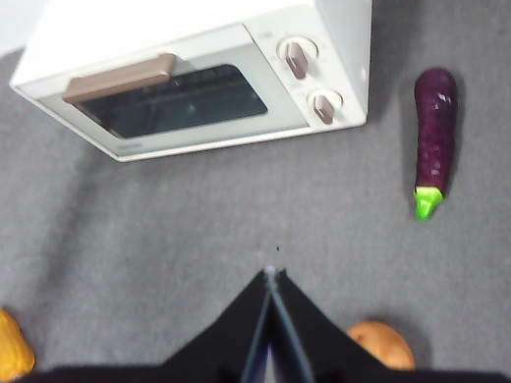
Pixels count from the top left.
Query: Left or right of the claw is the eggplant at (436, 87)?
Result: Right
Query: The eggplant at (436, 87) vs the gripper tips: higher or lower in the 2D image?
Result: Higher
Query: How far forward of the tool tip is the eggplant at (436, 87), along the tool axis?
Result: 13.7in
